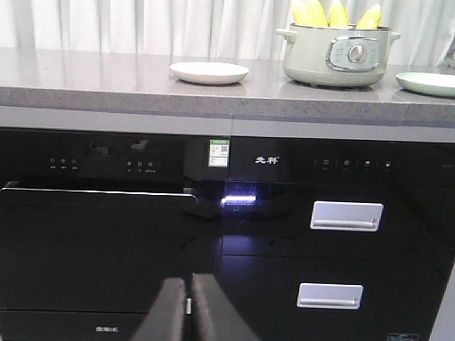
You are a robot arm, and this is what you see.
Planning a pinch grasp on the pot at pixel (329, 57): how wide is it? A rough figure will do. 12 centimeters
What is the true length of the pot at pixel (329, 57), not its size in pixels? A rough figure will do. 23 centimeters
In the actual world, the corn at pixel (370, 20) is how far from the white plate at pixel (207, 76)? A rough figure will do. 44 centimeters
